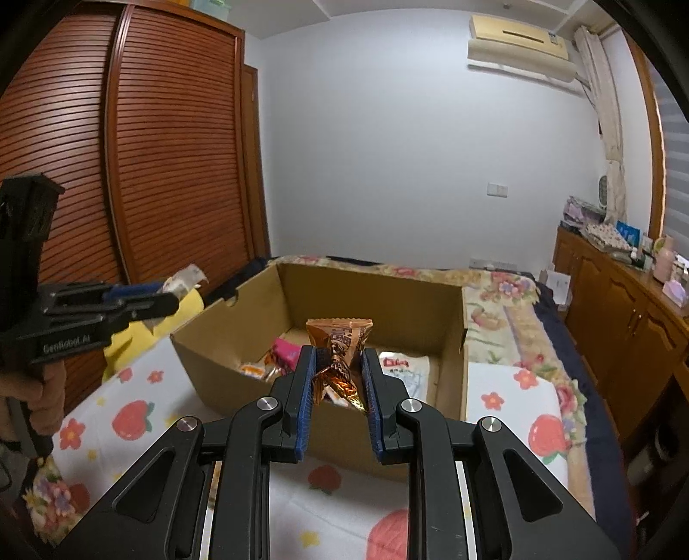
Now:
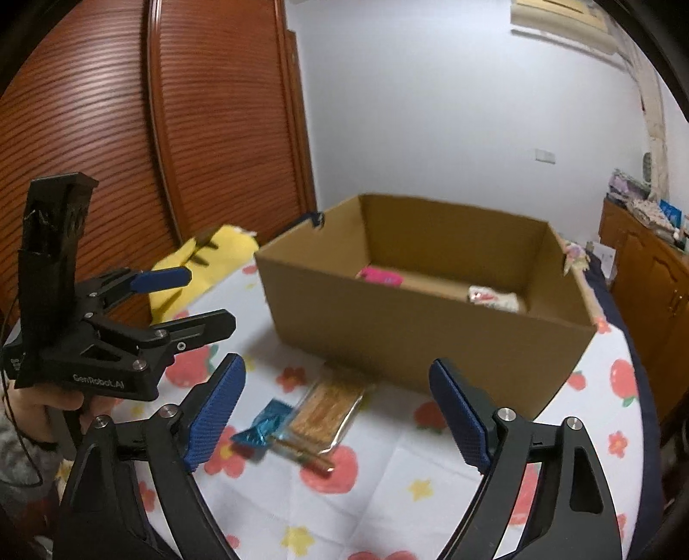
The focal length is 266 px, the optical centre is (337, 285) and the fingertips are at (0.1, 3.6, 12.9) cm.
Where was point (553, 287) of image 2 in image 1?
[453, 359]
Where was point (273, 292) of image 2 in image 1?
[189, 367]
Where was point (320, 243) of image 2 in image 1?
[235, 316]
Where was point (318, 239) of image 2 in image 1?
[233, 313]
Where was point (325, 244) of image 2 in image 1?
[240, 317]
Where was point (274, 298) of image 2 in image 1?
[190, 372]
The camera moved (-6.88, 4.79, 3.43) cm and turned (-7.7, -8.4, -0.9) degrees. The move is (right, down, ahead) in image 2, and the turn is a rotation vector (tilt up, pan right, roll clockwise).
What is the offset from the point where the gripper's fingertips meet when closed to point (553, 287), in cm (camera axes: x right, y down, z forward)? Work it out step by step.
In image 1: (453, 359)
Lens distortion: too large to triangulate
Depth ~ 22.0 cm
Right of the camera ~ 23.6 cm
Down from the camera ~ 0.2 cm
Offset = (right, down, depth) - fingertips = (23.6, 0.2, 22.0) - (0.1, 3.6, 12.9) = (23.5, -3.4, 9.1) cm
Is that point where the fingertips would close? no
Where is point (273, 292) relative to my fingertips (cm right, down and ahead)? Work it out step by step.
In image 1: (189, 367)
Lens distortion: too large to triangulate
Depth ~ 26.3 cm
Right of the camera ~ -6.5 cm
Down from the camera ~ 0.7 cm
Offset = (right, down, depth) - fingertips = (-6.5, 0.7, 26.3) - (0.1, 3.6, 12.9) = (-6.6, -2.9, 13.4) cm
Is that point where the fingertips would close? no
